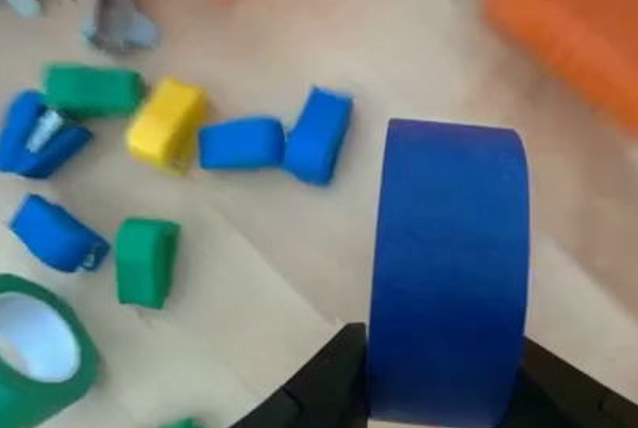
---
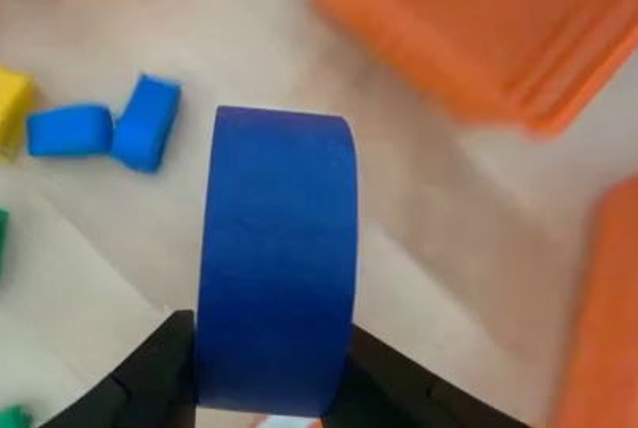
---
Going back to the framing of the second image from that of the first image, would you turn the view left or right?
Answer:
right
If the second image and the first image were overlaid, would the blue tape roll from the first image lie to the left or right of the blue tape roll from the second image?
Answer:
right
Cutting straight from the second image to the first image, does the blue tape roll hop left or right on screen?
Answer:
right
